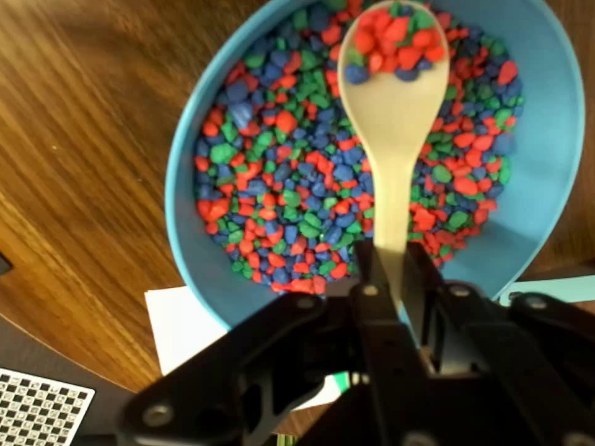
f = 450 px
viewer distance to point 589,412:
74 millimetres
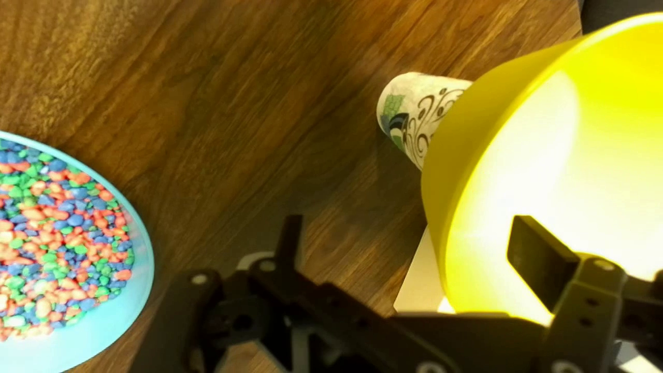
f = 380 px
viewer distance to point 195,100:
269 millimetres
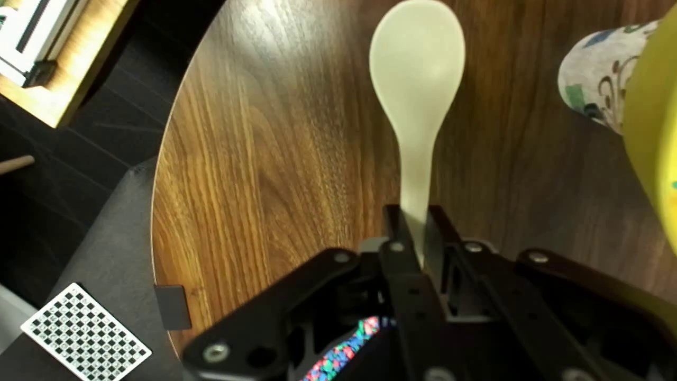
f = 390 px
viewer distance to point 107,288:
1133 millimetres
